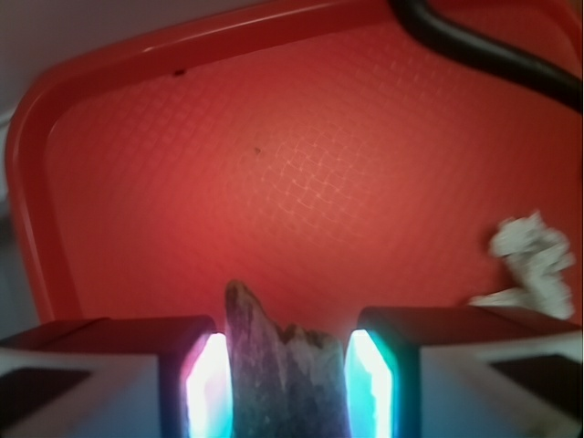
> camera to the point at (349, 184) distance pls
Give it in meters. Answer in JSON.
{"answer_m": 0.174}
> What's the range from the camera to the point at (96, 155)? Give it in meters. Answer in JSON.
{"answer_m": 0.170}
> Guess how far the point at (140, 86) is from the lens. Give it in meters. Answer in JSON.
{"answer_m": 0.170}
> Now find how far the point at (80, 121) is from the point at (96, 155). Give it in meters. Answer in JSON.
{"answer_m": 0.023}
